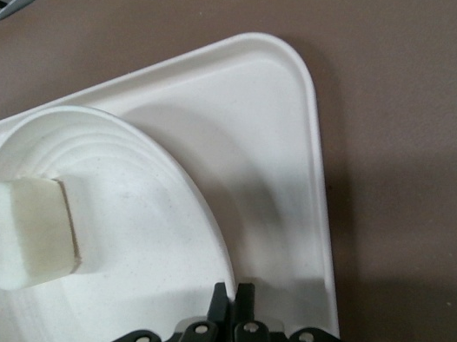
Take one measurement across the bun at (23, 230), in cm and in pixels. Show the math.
Physical size ≈ 5.9 cm
Edge pixels: (11, 180), (36, 285)
Apparent size = √((36 − 11)² + (285 − 180)²) = 108 px
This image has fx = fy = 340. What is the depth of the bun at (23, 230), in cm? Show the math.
Depth = focal length × physical size ÷ apparent size = 340 × 5.9 ÷ 108 = 18.6 cm
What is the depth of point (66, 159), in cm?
19.6
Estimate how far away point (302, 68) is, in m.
0.149
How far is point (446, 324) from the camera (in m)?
0.130
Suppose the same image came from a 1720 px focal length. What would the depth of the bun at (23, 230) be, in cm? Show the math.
Depth = focal length × physical size ÷ apparent size = 1720 × 5.9 ÷ 108 = 94.0 cm
